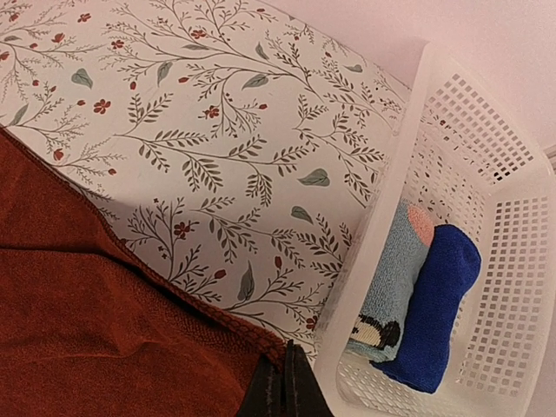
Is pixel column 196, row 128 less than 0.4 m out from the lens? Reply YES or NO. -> YES
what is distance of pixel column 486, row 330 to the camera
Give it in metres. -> Roughly 0.263 m.
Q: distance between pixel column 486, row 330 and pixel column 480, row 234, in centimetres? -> I get 12.7 cm.
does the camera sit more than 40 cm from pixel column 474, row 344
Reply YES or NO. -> NO
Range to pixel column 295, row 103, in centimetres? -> Pixel column 295, row 103 sits about 29.4 cm away.
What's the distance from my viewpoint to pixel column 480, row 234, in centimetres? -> Somewhere near 32.8 cm.
